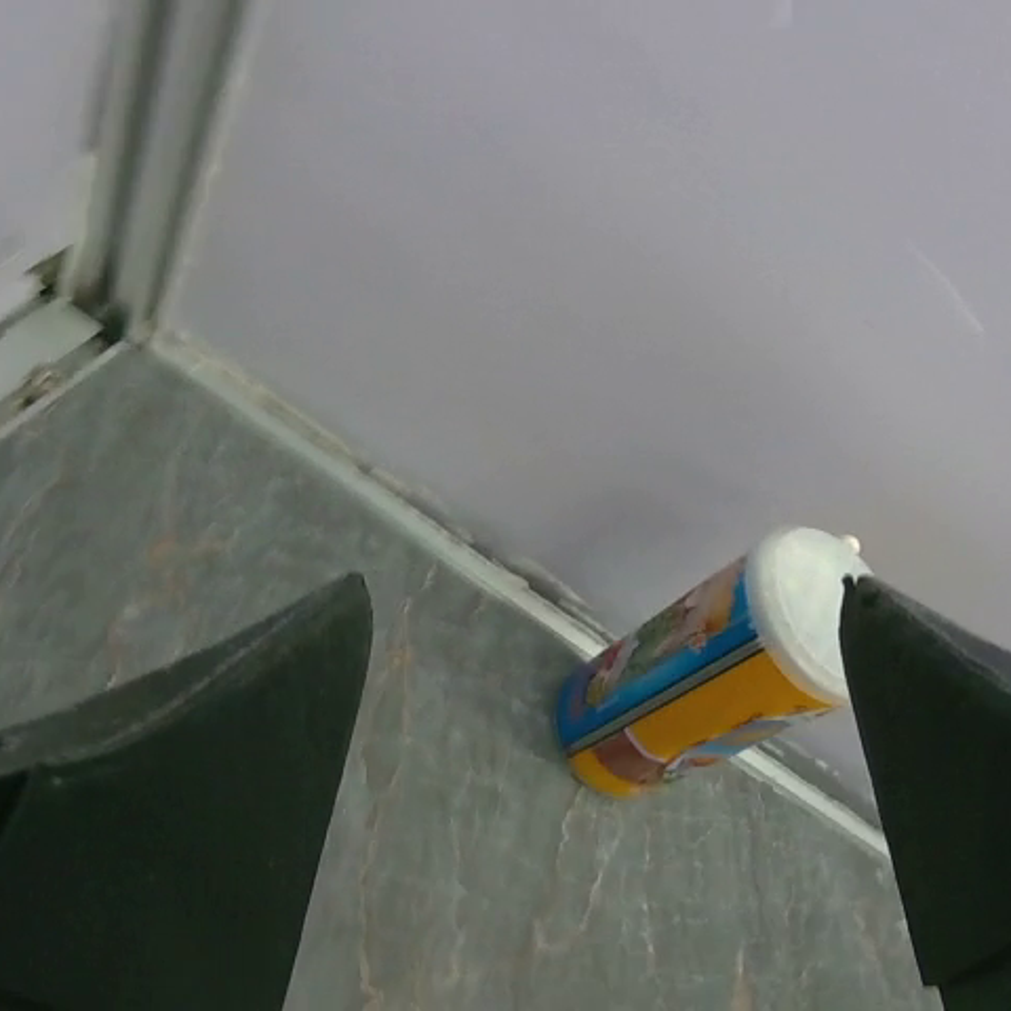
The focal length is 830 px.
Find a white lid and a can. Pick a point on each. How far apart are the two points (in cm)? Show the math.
White lid: pixel (797, 569), depth ~ 28.8 cm
Can: pixel (736, 662), depth ~ 28.3 cm
Difference across the image ~ 3.8 cm
Depth difference = 28.8 - 28.3 = 0.5 cm
Straight-line distance = sqrt(difference across the image**2 + depth difference**2) = sqrt(3.8**2 + 0.5**2) = 3.8 cm
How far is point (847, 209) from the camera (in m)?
0.277
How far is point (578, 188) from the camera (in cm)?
30.1
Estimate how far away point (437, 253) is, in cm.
33.9
